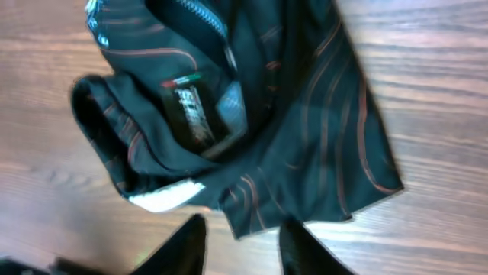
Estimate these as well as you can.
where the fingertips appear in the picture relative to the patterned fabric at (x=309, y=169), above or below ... below
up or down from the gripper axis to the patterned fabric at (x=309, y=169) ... down
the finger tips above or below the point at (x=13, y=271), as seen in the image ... above
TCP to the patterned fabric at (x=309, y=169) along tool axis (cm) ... 10
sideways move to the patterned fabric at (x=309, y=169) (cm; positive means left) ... -5
